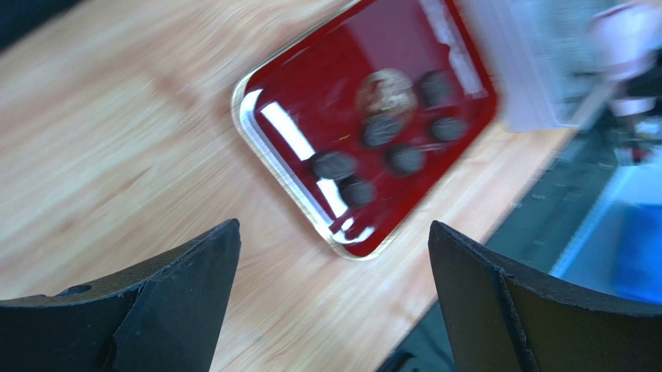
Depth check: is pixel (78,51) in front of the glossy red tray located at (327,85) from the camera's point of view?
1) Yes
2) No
1)
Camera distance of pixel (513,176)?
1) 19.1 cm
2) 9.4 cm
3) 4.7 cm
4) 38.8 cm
4)
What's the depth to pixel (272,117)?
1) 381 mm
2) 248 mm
2)
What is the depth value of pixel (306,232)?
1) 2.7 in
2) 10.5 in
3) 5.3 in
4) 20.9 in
2)
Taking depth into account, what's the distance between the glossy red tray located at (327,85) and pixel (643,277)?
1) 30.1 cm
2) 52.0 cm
2)
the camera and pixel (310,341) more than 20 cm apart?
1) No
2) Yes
2)
